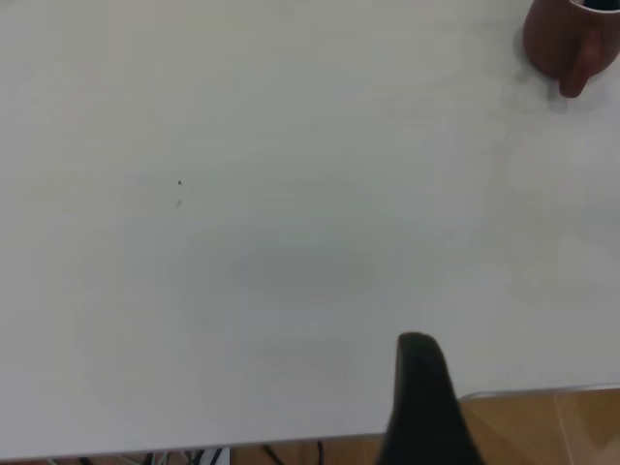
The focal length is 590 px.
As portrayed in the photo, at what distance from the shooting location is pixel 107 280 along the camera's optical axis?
523 mm

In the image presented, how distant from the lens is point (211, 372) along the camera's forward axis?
485 millimetres

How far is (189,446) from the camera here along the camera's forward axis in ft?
1.52

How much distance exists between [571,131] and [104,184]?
1.458 feet

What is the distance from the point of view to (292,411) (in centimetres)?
47.0

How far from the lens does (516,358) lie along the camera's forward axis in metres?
0.48

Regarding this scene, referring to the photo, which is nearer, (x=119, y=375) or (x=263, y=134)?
(x=119, y=375)

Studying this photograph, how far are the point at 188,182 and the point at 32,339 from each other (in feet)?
0.62

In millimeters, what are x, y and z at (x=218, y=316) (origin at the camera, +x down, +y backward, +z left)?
(65, -505, 83)

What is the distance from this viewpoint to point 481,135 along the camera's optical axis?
0.57 metres

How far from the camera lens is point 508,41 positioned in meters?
0.62

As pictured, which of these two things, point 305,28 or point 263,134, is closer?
point 263,134

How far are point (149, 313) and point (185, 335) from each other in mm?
38

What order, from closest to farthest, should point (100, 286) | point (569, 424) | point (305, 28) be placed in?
point (100, 286), point (305, 28), point (569, 424)

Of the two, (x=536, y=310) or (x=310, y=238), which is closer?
(x=536, y=310)

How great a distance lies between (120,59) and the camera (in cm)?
62.7

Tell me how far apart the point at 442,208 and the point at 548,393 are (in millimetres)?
178

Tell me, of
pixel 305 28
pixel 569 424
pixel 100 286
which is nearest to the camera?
pixel 100 286

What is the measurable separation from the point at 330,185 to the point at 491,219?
148mm

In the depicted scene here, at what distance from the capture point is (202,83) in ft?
2.00

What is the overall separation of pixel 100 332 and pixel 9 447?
0.355 ft

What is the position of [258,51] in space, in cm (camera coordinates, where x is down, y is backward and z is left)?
(-19.7, -62.4, 6.1)

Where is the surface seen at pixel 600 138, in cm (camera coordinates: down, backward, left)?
(-9.6, -56.3, -26.6)
